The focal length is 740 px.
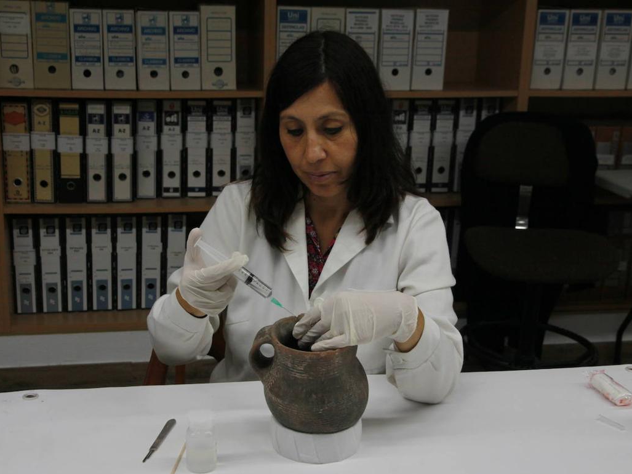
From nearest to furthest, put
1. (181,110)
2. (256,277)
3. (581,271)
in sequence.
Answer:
1. (256,277)
2. (581,271)
3. (181,110)

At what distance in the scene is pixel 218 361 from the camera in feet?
5.24

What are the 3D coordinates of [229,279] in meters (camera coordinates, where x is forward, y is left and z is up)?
(1.22, 0.14, -0.07)

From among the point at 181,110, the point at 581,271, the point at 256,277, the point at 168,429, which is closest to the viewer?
the point at 168,429

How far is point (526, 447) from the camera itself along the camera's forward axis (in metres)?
1.05

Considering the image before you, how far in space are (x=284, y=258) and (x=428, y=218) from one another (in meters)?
0.30

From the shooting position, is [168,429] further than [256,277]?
No

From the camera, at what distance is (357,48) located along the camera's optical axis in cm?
143

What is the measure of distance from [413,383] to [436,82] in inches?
69.7

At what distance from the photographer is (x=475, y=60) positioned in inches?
120

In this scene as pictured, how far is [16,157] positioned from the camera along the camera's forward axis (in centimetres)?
250

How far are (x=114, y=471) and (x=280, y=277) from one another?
0.64 metres

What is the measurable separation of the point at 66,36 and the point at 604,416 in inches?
80.7

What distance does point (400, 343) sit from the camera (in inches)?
45.2

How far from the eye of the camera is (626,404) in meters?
1.17

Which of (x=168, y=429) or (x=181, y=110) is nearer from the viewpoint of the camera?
(x=168, y=429)

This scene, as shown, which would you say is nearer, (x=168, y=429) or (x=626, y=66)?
(x=168, y=429)

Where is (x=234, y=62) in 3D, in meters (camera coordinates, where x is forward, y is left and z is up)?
(2.55, 0.28, 0.60)

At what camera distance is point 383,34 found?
263cm

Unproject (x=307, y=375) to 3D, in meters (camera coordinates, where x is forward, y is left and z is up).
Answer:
(0.96, 0.01, -0.18)

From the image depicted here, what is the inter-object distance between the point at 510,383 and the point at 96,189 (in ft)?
5.87

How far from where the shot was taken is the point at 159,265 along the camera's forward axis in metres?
2.74

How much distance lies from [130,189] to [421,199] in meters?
1.39
